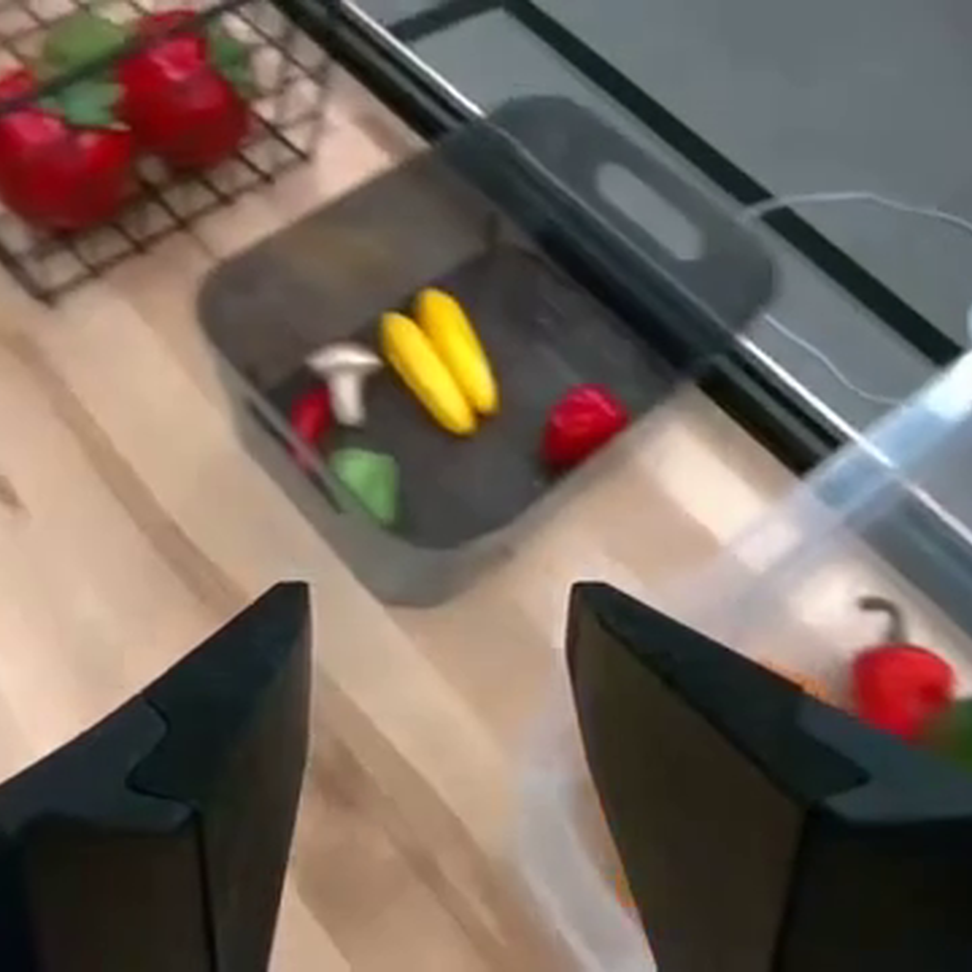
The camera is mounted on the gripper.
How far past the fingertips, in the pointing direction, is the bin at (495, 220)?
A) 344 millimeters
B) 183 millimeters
A)
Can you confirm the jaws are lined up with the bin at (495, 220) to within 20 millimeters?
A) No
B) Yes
A)
